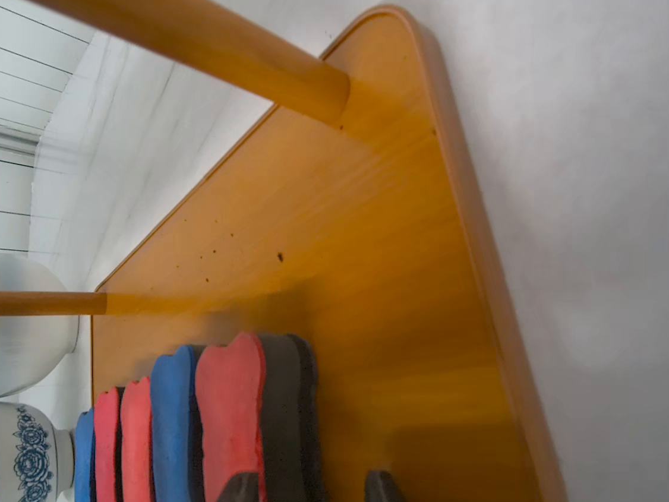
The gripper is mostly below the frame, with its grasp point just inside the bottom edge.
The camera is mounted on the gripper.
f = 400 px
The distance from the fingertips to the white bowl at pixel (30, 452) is 32.5 cm.
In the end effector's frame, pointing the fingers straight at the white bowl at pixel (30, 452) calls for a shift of 22.4 cm to the left and 17.6 cm down.
